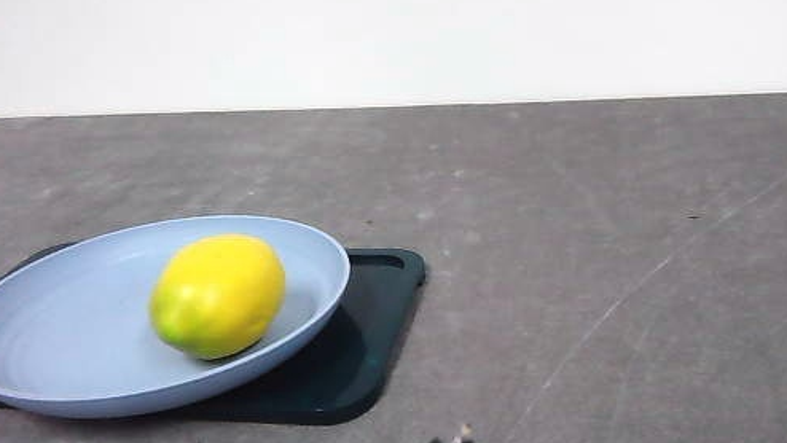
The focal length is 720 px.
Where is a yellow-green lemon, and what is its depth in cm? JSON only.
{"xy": [217, 295], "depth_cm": 33.9}
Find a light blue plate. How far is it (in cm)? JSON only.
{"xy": [40, 340], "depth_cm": 39.0}
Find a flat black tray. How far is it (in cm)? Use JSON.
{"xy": [360, 340], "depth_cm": 38.3}
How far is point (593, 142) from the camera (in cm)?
63.7
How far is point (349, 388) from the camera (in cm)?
34.4
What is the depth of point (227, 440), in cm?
33.0
